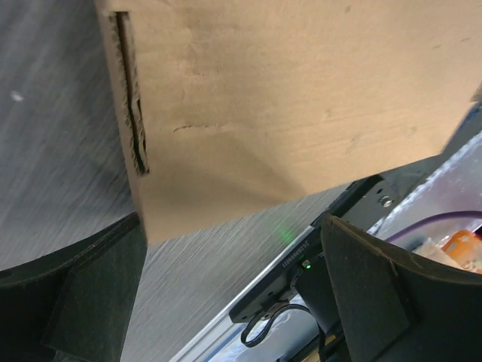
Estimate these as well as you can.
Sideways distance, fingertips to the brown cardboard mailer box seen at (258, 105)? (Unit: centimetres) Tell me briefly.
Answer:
Close to 0.9 centimeters to the right.
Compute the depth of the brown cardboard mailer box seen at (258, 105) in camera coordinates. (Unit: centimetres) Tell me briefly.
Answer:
It's 10.4 centimeters away.
